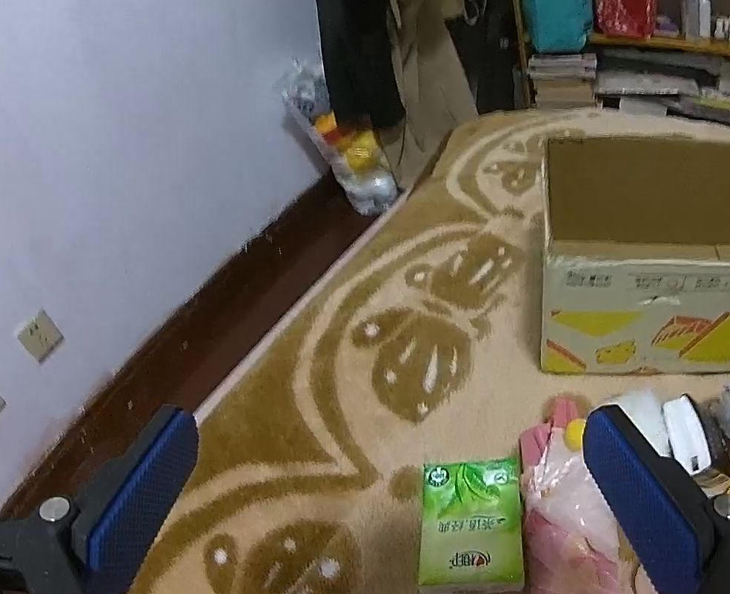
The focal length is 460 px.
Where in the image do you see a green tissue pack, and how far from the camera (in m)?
(471, 526), 0.208 m

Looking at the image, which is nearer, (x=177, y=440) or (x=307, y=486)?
(x=177, y=440)

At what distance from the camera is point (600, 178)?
1.064ft

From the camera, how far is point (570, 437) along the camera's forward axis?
0.219 meters

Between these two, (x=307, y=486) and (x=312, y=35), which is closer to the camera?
(x=307, y=486)

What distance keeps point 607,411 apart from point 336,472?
23.8 centimetres

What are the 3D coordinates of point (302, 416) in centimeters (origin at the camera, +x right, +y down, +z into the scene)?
(-4.8, 9.0, 33.7)

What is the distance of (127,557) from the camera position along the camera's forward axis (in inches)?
2.60

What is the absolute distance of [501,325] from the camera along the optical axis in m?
0.346

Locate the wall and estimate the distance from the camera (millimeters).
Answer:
[26, 89], 659 millimeters

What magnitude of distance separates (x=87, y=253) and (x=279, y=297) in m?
0.532

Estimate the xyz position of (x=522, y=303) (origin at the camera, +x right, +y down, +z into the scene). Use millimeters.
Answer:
(128, 6, 357)

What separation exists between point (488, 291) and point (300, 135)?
1.081 meters

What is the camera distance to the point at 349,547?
23.9cm

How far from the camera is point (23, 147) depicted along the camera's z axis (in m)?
0.694

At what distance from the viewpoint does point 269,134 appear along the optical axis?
1206mm

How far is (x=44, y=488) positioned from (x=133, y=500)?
109.6 cm

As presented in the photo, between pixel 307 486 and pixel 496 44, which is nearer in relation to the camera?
pixel 307 486

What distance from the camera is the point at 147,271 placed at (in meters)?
1.009

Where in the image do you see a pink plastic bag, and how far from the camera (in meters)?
[571,565], 0.183 meters
